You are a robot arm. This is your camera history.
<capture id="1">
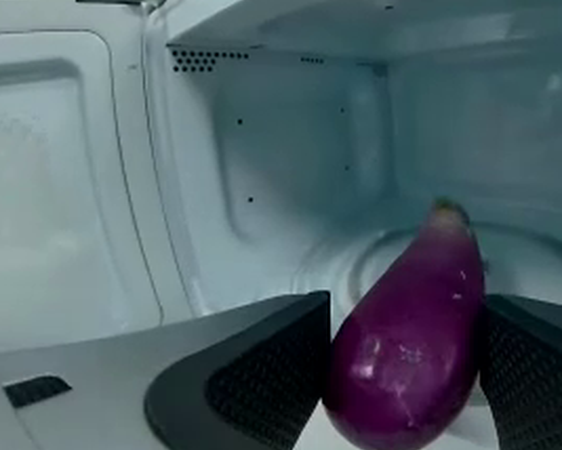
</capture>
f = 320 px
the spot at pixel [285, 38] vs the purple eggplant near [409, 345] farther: the spot at pixel [285, 38]
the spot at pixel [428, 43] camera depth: 0.261 meters
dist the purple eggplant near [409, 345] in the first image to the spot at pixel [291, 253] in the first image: 0.211 meters
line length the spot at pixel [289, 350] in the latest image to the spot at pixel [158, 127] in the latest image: 0.170 meters
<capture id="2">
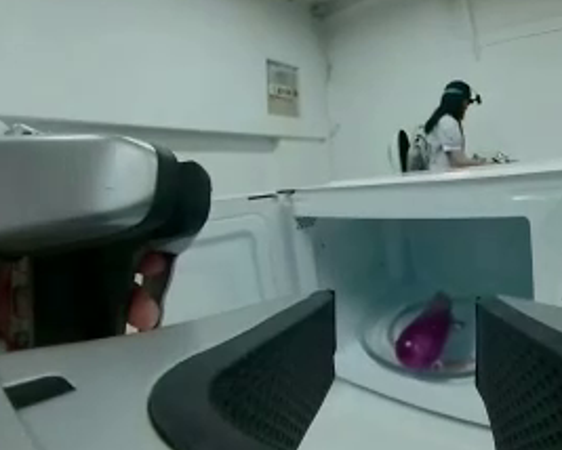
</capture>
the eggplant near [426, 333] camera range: 0.306 meters
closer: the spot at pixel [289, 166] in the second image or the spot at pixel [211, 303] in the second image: the spot at pixel [211, 303] in the second image
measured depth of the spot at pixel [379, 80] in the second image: 2.852 meters
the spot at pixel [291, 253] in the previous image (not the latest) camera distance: 0.291 meters
